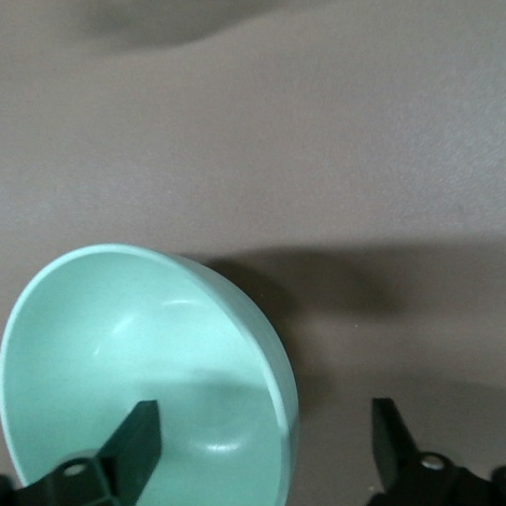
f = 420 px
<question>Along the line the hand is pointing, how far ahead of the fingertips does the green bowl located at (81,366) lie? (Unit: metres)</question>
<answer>roughly 0.037 m</answer>
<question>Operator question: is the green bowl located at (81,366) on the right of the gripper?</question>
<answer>no</answer>
